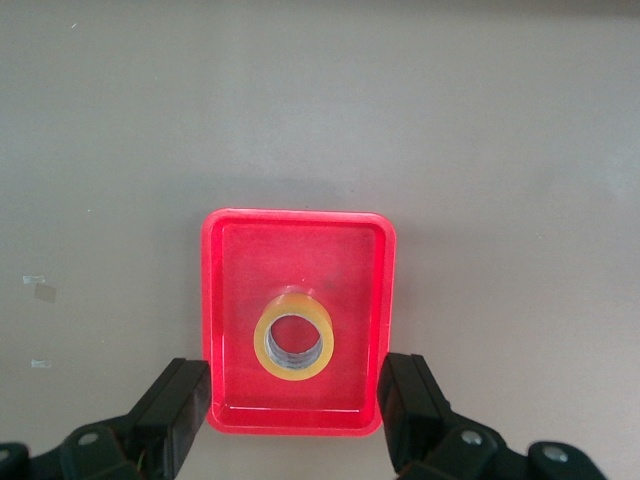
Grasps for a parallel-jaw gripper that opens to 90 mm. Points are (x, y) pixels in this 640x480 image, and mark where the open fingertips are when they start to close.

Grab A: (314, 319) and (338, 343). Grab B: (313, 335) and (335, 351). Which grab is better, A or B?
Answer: B

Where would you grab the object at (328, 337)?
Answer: [[250, 326], [277, 330]]

